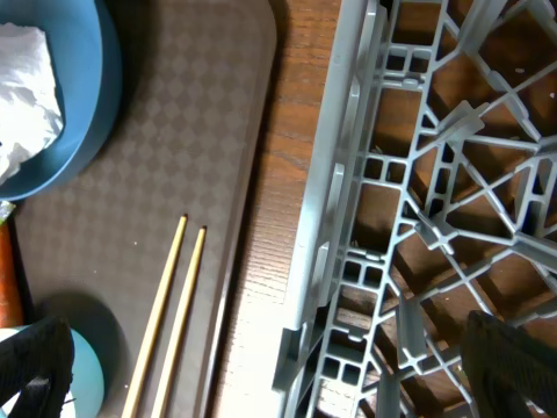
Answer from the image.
With 12 o'clock as straight ahead, which is closer to the direction of the large dark blue bowl at (73, 21) for a viewer in front of the camera looking back at it: 3 o'clock or 9 o'clock?
[A] 9 o'clock
[B] 3 o'clock

B

Rotating the image by a full turn, which half holds the light-blue cup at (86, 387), left or right?
[A] left
[B] right

A

Which half of the picture (left or right) would you mask so that the light-blue cup disappears?
[A] right
[B] left

B

